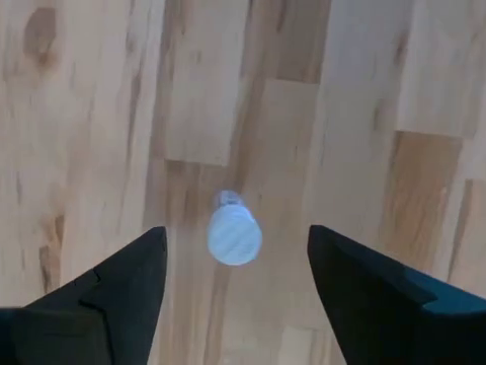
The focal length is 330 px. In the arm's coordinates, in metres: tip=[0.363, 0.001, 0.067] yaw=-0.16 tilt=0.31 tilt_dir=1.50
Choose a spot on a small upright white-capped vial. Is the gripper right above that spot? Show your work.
Small upright white-capped vial: pixel (234, 235)
Spot straight below the gripper: (243, 237)
Error right in the image ≈ -0.004 m
Error up in the image ≈ 0.003 m
Image right, in the arm's axes = (cos(yaw), sin(yaw)) = (cos(-0.16), sin(-0.16)) = (0.987, -0.159)
Image up, in the arm's axes = (-sin(yaw), cos(yaw)) = (0.159, 0.987)
Move = error right * image right + error up * image up = -0.004 * (0.987, -0.159) + 0.003 * (0.159, 0.987) = (-0.003, 0.004) m
New position = tip + move = (0.363, 0.001) + (-0.003, 0.004) = (0.360, 0.005) m
Length of the move = sqrt((-0.003)^2 + 0.004^2) = 0.005 m
Lined up (within 0.02 m)? 0.005 < 0.02, so yes
